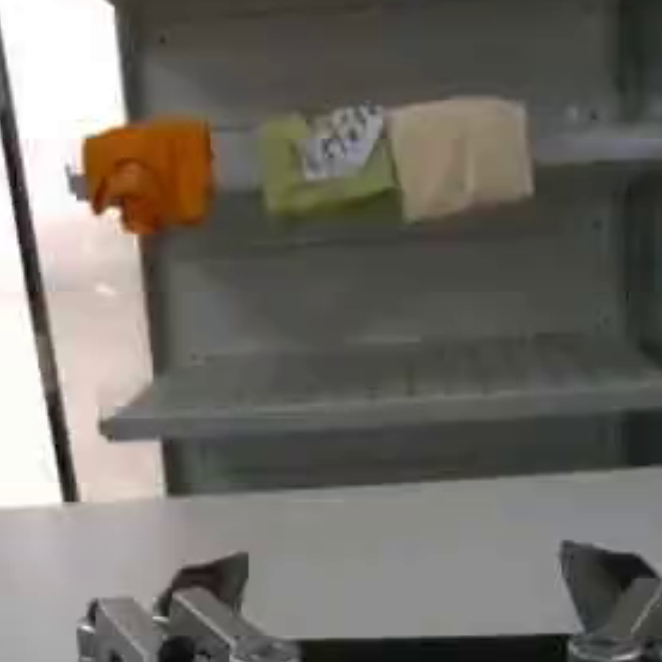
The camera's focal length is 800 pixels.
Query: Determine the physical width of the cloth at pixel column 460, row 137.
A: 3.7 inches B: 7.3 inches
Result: B: 7.3 inches
